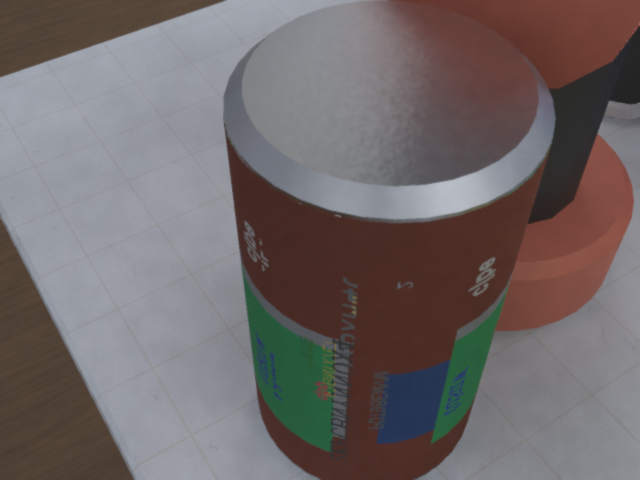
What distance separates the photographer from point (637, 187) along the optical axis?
305 millimetres

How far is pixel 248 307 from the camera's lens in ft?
0.63

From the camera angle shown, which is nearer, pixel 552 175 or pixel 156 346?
pixel 552 175

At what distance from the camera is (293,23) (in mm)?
165

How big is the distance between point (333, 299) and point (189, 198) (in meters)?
0.16

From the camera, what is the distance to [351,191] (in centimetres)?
13.4

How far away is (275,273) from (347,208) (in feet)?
0.10

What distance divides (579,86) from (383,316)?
0.307 feet

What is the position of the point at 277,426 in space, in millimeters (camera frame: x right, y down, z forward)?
(-12, 52, 216)

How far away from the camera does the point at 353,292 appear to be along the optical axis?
5.93 inches

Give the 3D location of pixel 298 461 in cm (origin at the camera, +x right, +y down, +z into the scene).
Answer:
(-0.6, 6.3, 22.1)

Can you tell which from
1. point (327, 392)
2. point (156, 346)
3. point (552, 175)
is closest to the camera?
point (327, 392)

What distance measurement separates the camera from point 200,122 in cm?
33.0

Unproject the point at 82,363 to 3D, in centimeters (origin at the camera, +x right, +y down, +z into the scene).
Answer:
(-7.8, 4.0, 25.3)

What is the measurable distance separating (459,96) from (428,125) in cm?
1.1

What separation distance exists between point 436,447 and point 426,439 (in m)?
0.01

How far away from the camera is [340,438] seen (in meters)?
0.20

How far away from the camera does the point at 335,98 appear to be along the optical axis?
0.489 feet

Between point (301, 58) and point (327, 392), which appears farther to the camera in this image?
point (327, 392)

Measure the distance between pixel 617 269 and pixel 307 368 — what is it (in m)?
0.15

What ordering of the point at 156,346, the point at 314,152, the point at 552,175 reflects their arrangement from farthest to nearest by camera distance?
the point at 156,346 > the point at 552,175 > the point at 314,152

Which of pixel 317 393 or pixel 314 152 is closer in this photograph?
pixel 314 152

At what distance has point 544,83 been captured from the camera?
15.7 centimetres
